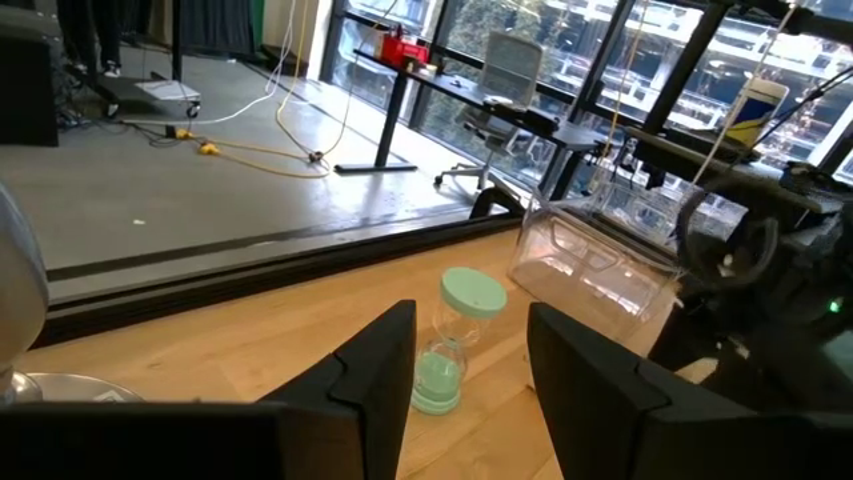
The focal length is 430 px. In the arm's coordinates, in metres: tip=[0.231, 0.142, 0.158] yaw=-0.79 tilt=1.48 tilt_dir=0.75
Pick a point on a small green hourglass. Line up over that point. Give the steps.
Small green hourglass: pixel (447, 339)
Going straight down, the gripper lands: below the picture
Gap right in the picture ≈ 0.038 m
Gap up in the picture ≈ 0.144 m
Picture right, in the arm's axes = (cos(yaw), sin(yaw)) = (cos(-0.79), sin(-0.79)) = (0.704, -0.710)
Picture up, in the arm's axes = (-sin(yaw), cos(yaw)) = (0.710, 0.704)
Move = gap right × picture right + gap up × picture up = 0.038 × (0.704, -0.710) + 0.144 × (0.710, 0.704) = (0.129, 0.074) m
Target = tip + move = (0.231, 0.142) + (0.129, 0.074) = (0.360, 0.216) m
Distance to move = √(0.129² + 0.074²) = 0.149 m
Already lined up (within 0.02 m)? 0.149 ≥ 0.02, so no
